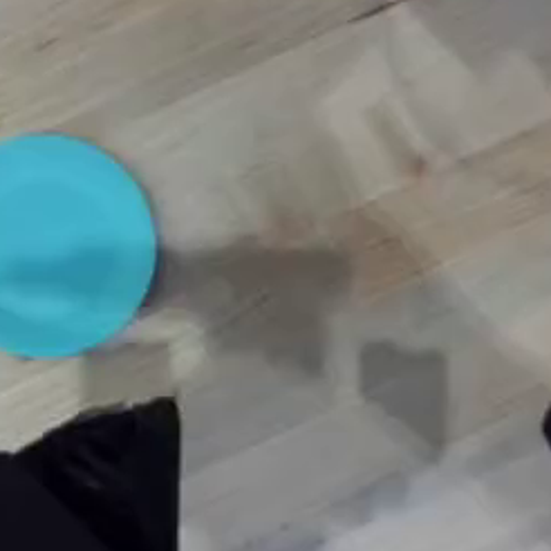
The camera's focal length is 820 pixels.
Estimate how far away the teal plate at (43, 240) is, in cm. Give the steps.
Physical span ≈ 11.6 cm
Edge pixels: (44, 133), (44, 359)
Apparent span = 359 − 133 = 226 px
Depth = focal length × physical span ÷ apparent span = 820 × 11.6 ÷ 226 = 42.1 cm
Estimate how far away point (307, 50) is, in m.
0.43
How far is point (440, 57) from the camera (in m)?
0.43
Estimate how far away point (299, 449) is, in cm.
43.5
